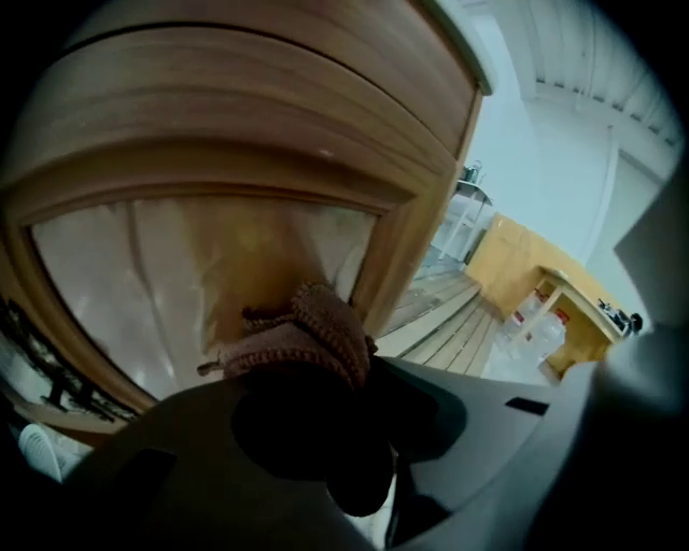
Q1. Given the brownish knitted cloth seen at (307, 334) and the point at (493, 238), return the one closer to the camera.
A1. the brownish knitted cloth seen at (307, 334)

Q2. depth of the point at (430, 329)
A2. 0.731 meters

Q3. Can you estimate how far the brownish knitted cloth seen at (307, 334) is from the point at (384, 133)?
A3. 0.098 meters

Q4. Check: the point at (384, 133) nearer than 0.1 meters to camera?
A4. yep

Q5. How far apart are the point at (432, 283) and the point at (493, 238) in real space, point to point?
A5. 1.094 meters

